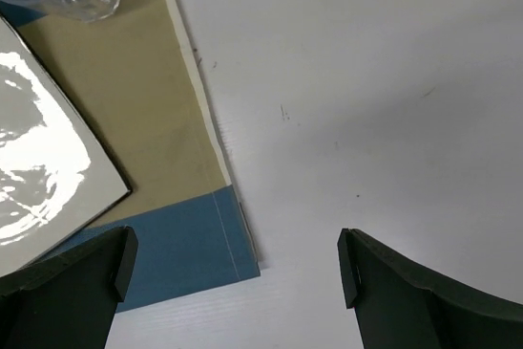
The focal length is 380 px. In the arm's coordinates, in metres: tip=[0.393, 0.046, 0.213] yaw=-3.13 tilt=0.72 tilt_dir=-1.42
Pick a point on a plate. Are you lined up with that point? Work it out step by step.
Plate: at (2, 172)
Where the gripper would land if it went straight down: (272, 176)
Gap right in the image: about -0.255 m
Gap up in the image: about 0.002 m
Image right, in the arm's axes = (cos(yaw), sin(yaw)) = (cos(-3.13), sin(-3.13)) = (-1.000, -0.012)
Image up, in the arm's axes = (-sin(yaw), cos(yaw)) = (0.012, -1.000)
Move = gap right * image right + gap up * image up = -0.255 * (-1.000, -0.012) + 0.002 * (0.012, -1.000) = (0.255, 0.001) m
New position = tip + move = (0.393, 0.046) + (0.255, 0.001) = (0.648, 0.047) m
Distance to move = sqrt(0.255^2 + 0.001^2) = 0.255 m
Lined up (within 0.02 m)? 0.255 >= 0.02, so no
